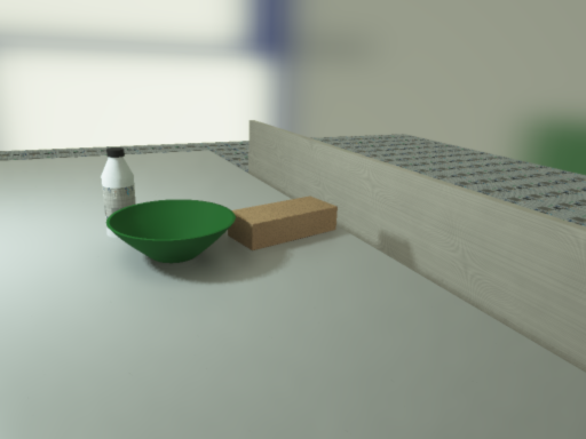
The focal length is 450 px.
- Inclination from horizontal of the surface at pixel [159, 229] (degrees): 43°
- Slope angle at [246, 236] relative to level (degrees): 90°
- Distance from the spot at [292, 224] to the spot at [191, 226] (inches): 7.4 inches
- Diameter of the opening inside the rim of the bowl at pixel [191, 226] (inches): 7.9 inches
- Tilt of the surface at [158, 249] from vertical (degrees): 43°
